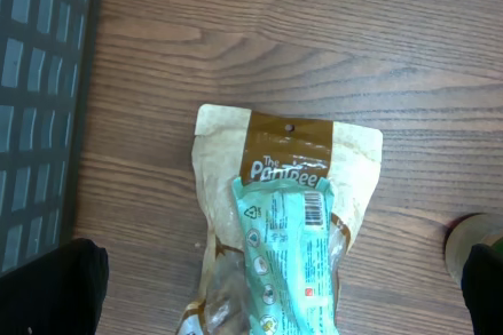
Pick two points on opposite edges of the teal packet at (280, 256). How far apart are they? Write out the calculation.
True size ≈ 6.0 cm
Endpoints: (245, 257), (328, 255)
Apparent size = √((328 − 245)² + (257 − 255)²) = 83 px
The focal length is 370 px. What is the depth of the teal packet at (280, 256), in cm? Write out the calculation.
Distance from the camera = focal length × true size / apparent size = 370 × 6.0 / 83 = 26.7 cm
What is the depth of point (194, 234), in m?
0.316
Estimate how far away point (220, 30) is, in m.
0.318
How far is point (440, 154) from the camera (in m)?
0.313
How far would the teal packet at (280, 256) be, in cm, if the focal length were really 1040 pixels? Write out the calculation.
Distance from the camera = focal length × true size / apparent size = 1040 × 6.0 / 83 = 75.2 cm
